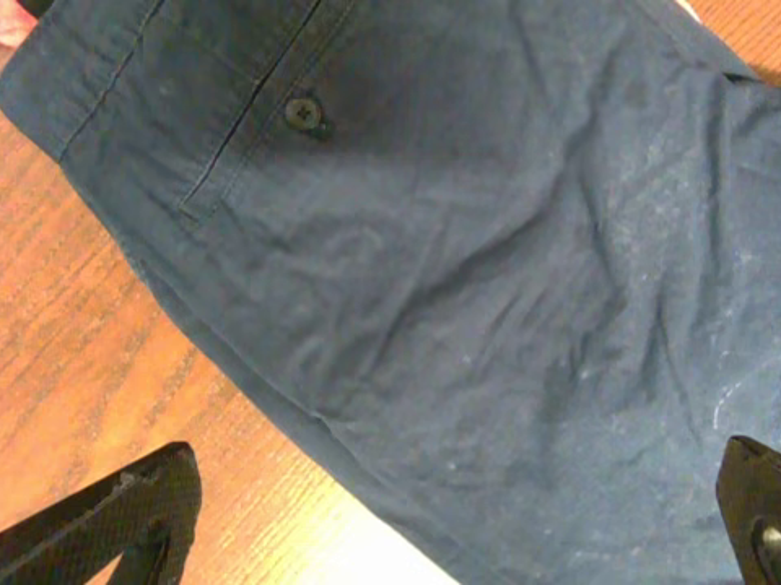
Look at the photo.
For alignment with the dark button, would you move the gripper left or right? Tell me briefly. Should be left.
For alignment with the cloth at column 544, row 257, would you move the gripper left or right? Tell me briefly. Should be right.
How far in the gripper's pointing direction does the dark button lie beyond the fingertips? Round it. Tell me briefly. It's 7 inches.
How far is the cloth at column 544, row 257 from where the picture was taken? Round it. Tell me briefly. That's 10 inches.
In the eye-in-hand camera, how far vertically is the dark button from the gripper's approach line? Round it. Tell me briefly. The dark button is 2 inches up.
